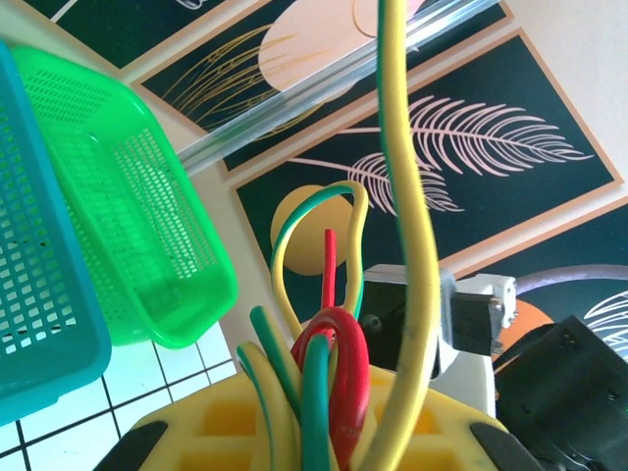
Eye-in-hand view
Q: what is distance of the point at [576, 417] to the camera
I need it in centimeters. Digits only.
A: 18.7
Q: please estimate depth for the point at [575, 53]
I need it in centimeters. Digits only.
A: 66.9
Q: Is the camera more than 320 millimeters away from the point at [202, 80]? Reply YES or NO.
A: YES
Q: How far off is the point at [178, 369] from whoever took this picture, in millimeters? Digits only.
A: 558
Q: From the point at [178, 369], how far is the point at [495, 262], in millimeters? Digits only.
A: 542
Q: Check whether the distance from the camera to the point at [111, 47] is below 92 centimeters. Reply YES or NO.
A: YES
